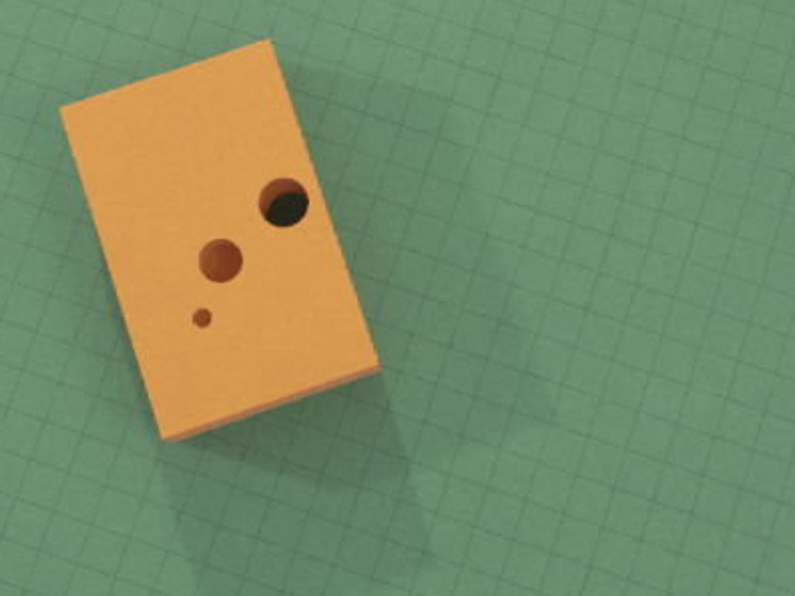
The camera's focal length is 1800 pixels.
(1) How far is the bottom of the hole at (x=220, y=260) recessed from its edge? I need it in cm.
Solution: 1.6 cm.
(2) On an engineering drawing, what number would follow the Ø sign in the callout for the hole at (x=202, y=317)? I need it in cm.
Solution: 0.7 cm.
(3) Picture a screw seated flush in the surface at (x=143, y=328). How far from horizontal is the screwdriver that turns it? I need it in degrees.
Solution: 90°.
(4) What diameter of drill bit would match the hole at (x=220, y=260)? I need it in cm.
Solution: 1.7 cm.
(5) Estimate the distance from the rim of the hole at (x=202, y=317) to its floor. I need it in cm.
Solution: 0.6 cm.
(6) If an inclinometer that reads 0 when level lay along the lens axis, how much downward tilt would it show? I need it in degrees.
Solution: 85°.
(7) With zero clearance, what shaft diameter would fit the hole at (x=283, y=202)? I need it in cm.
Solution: 1.9 cm.
